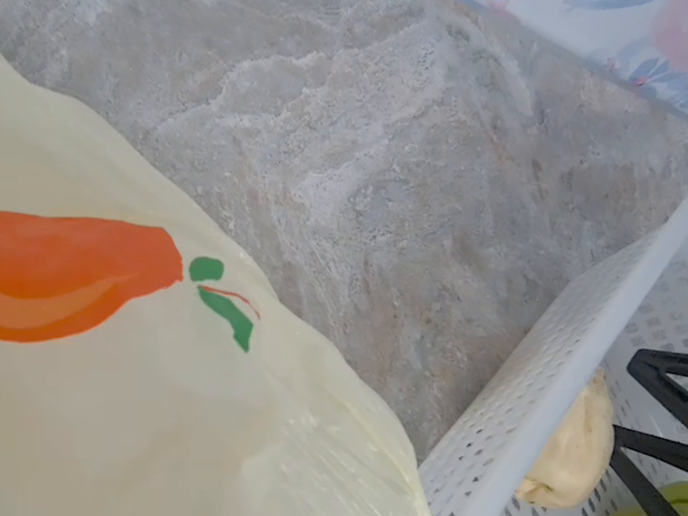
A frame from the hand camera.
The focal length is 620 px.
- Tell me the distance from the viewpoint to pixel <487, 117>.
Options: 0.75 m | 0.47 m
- 0.47 m
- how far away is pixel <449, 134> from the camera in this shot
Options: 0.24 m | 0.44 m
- 0.44 m
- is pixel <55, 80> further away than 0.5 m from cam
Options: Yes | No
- No
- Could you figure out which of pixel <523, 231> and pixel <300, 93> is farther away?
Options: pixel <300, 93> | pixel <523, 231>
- pixel <523, 231>
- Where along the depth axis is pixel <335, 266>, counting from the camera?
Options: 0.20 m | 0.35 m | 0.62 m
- 0.35 m
